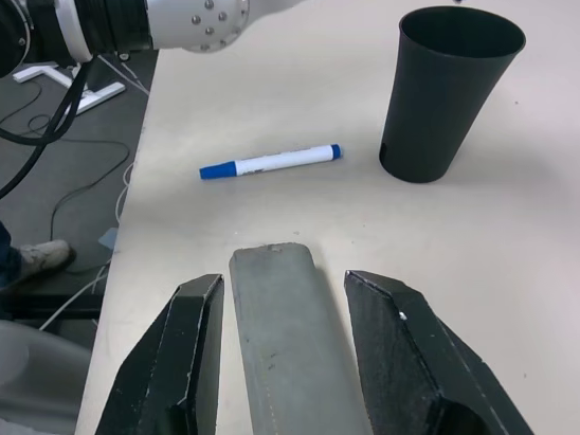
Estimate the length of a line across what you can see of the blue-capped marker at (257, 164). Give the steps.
Real size ~ 12.0 cm
Opposite edges: (200, 173), (340, 151)
Size in pixels = sqrt((340 - 200)**2 + (173 - 151)**2) = 142 px
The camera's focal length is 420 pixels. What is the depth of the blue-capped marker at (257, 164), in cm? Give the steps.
Distance from the camera = focal length * real size / size in pixels = 420 * 12.0 / 142 = 35.5 cm
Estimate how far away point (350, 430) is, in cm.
21.3
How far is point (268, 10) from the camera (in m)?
0.26
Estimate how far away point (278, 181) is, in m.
0.35
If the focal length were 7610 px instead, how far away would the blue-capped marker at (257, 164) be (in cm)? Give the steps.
Distance from the camera = focal length * real size / size in pixels = 7610 * 12.0 / 142 = 643.1 cm
